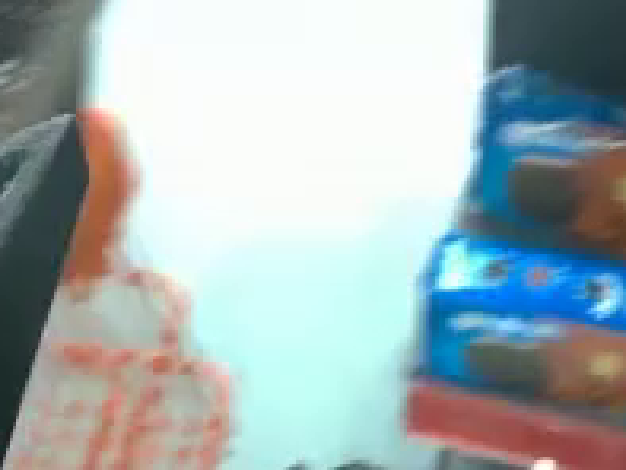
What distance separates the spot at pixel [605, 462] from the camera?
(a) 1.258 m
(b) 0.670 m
(b)
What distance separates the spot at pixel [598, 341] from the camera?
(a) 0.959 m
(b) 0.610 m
(b)
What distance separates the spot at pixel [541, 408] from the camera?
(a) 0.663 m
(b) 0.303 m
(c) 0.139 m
(a)
